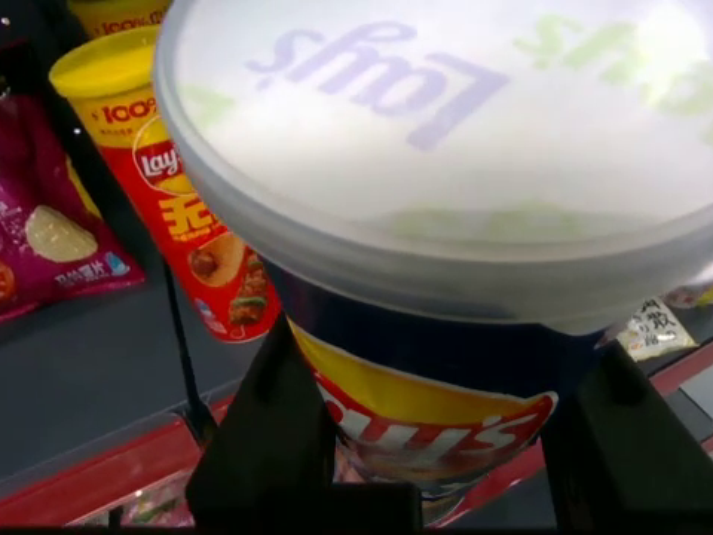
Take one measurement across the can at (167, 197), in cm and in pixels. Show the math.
Physical span ≈ 20.6 cm
Opposite edges: (98, 40), (231, 342)
Apparent span = √((231 - 98)² + (342 - 40)²) = 330 px
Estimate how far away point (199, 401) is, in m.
0.336
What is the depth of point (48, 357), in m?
0.379
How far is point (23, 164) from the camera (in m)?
0.386
